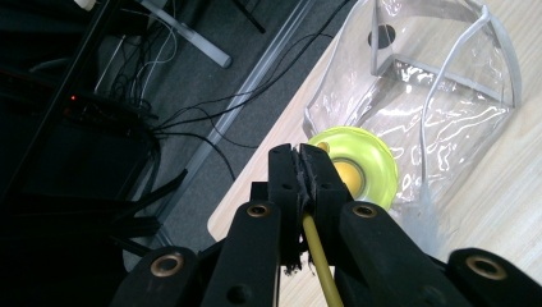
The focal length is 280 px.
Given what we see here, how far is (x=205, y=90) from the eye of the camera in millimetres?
1635

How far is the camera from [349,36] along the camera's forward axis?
0.441 meters

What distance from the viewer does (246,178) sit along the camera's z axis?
0.630 m

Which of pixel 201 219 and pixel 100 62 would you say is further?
pixel 100 62

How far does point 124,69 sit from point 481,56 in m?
2.245

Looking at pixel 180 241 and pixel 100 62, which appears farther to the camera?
pixel 100 62

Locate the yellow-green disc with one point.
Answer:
(356,168)

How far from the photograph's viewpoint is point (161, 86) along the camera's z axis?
183.8 cm

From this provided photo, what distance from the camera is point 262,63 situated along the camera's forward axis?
4.789ft

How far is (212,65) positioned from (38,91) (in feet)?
2.774

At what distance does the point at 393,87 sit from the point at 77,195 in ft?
5.288

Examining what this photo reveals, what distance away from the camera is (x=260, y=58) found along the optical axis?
1.474m

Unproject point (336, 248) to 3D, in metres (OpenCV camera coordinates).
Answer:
(0.020, 0.028, 0.083)

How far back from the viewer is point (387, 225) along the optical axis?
67 millimetres

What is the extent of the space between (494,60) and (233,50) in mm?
1392

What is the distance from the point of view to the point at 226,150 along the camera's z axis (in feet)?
4.900

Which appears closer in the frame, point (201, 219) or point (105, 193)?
point (201, 219)

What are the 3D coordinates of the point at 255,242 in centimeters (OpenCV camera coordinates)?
(-0.4, 2.0, 6.2)

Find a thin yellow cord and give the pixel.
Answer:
(317,252)
